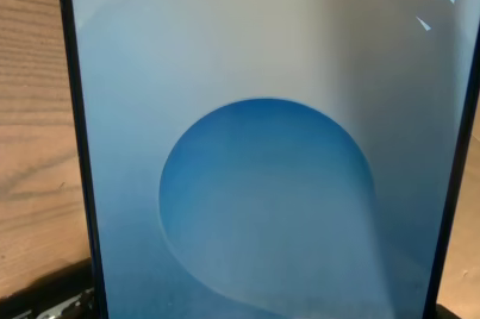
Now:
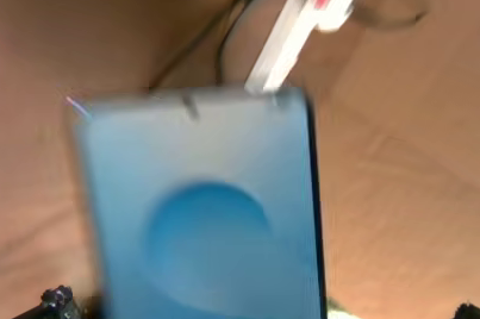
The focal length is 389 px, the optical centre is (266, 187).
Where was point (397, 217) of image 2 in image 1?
hidden
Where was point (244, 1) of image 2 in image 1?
out of view
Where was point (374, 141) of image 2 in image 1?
hidden
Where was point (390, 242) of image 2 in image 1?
hidden
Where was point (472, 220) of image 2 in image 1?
out of view
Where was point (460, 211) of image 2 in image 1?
out of view
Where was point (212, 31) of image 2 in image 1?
out of view
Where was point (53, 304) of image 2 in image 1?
on the gripper
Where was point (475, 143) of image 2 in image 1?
out of view
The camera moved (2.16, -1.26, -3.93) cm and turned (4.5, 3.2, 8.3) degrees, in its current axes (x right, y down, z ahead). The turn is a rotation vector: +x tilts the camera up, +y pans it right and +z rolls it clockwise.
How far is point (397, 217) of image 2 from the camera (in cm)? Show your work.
Match in image 1: hidden, so can't triangulate
Estimated depth ≈ 85.8 cm
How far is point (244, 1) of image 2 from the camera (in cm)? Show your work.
Match in image 1: out of view, so can't triangulate
Estimated depth ≈ 36.1 cm
